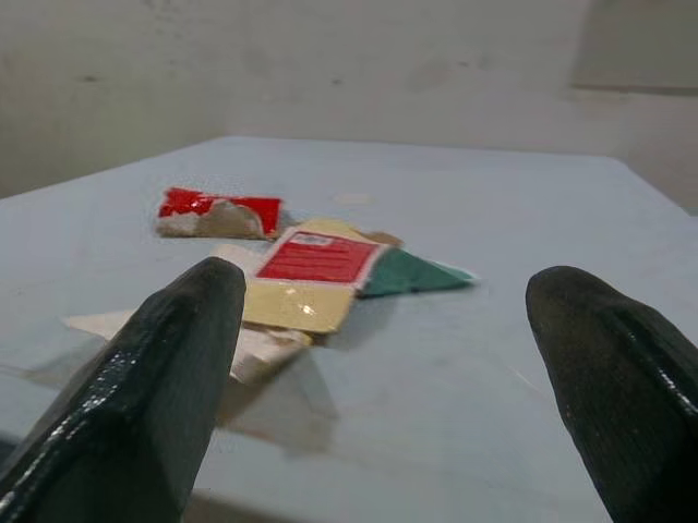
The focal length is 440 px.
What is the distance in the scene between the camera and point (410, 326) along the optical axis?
0.278m

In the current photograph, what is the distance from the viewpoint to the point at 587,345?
0.077m

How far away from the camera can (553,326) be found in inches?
3.56

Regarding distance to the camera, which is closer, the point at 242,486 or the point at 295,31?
the point at 242,486

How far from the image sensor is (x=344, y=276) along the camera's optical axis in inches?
11.47

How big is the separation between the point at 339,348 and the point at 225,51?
32.89 inches

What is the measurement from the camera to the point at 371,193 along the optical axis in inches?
21.87

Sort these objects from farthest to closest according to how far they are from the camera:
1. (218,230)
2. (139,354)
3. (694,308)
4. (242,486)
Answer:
(218,230) > (694,308) > (242,486) > (139,354)

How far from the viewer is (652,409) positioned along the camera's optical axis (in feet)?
0.206

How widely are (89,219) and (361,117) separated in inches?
23.01

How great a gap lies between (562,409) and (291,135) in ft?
2.967

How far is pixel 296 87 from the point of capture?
2.957 ft

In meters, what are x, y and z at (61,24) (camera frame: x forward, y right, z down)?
(0.945, -0.614, -0.491)

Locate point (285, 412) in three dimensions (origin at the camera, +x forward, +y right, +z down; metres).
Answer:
(0.209, -0.030, 0.075)

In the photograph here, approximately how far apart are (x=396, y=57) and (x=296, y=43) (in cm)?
20.1

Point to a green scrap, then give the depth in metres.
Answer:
(411,271), 0.317 metres

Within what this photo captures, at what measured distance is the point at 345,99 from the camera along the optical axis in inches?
35.16

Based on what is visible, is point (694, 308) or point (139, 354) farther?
point (694, 308)
